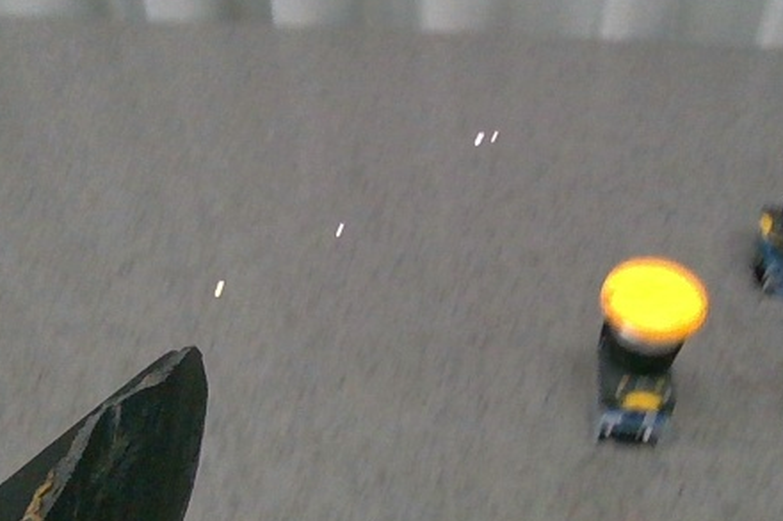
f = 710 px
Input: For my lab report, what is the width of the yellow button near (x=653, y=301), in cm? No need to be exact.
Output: 4 cm
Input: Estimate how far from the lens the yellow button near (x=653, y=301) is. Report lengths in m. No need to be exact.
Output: 0.26 m
